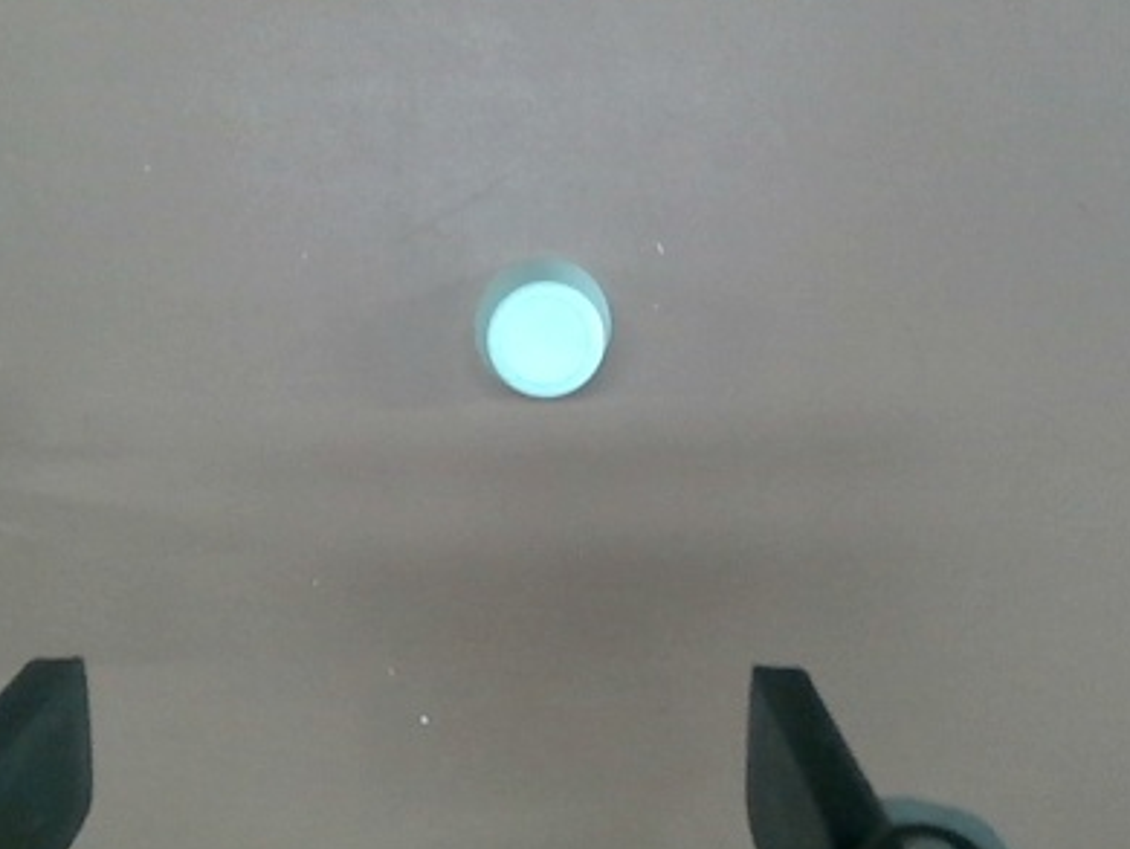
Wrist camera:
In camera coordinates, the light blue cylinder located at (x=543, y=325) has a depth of 536 mm.
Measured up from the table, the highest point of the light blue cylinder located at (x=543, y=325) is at 85 mm.
